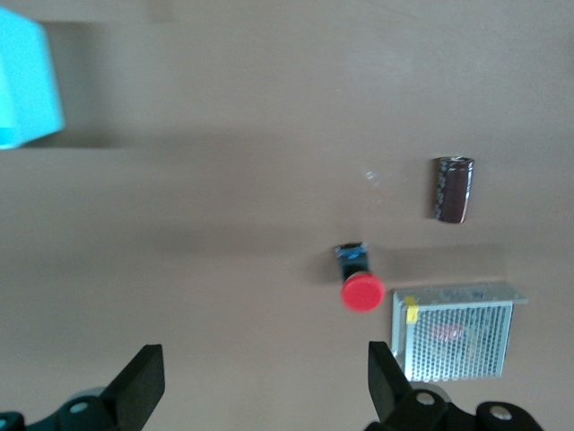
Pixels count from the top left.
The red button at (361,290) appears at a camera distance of 30.7 cm.
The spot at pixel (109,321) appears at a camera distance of 41.3 cm.
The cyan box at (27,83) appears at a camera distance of 28.5 cm.
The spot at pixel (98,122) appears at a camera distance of 33.4 cm.
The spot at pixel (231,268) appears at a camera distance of 38.6 cm.
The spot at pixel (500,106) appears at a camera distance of 32.3 cm.
